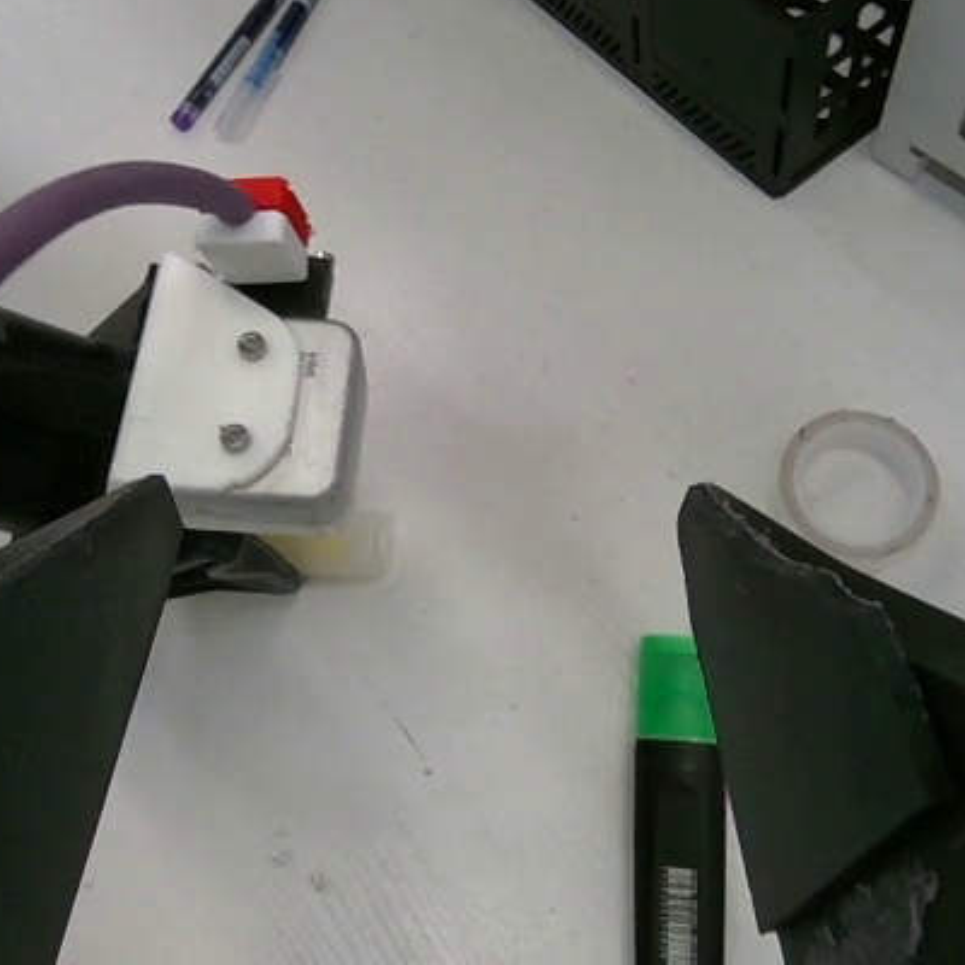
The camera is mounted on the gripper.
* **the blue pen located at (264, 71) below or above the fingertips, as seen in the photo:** above
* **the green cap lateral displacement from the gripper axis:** 3 inches to the right
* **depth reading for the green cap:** 11 inches
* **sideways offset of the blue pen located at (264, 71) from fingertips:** 4 inches to the left
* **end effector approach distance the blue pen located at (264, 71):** 13 inches
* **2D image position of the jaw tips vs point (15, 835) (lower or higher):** higher
